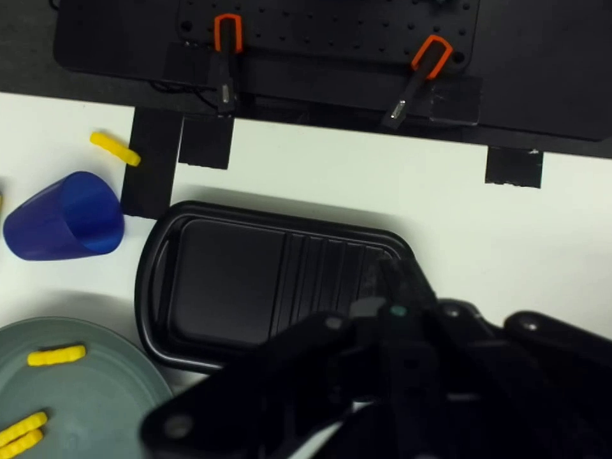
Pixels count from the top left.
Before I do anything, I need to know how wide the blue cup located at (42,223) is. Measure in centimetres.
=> ~6.9 cm
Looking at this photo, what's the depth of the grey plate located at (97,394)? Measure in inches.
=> ~17.8 in
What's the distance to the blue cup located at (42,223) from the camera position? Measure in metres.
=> ~0.401 m
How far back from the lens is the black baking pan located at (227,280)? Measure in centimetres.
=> ~44.2 cm
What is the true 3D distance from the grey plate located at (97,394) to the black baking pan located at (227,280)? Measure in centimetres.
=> ~17.0 cm
